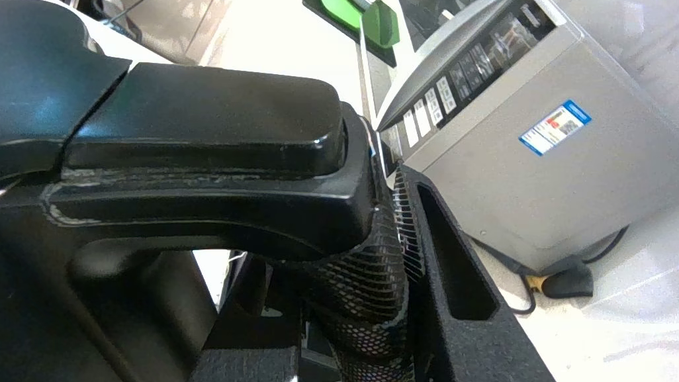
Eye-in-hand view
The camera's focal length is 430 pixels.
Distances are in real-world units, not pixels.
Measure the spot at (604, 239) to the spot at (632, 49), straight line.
35.9 cm or so.
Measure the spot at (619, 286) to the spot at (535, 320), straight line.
12.5 cm or so.
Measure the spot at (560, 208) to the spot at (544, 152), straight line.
11.4 cm or so.
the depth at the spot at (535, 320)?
About 64.0 cm from the camera.
